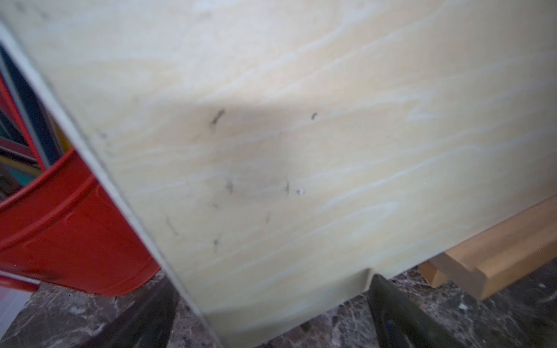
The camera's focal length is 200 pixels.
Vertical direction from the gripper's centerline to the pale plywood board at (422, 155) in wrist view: up
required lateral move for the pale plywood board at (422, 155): right
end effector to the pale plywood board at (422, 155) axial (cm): 0.8
